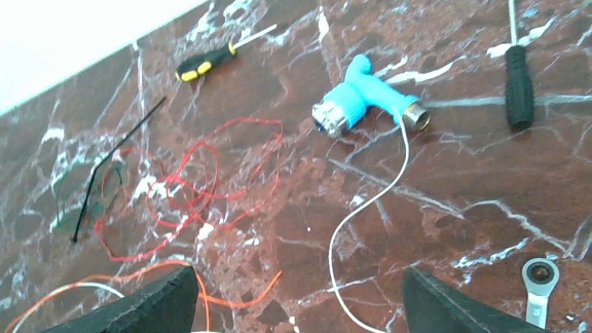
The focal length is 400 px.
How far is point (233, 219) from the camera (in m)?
0.418
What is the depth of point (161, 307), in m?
0.110
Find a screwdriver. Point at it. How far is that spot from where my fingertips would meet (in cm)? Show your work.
Where the fingertips would meet: at (286, 275), depth ~ 14.9 cm
Screwdriver: at (194, 66), depth ~ 50.9 cm
Forward = object depth - fingertip depth = 50.9 - 14.9 = 36.0 cm
Right of the fingertips ~ -13.0 cm
Down from the fingertips ~ -22.1 cm
Total distance = sqrt(forward**2 + right**2 + down**2) = sqrt(36.0**2 + (-13.0)**2 + (-22.1)**2) = 44.2 cm
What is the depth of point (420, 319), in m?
0.123
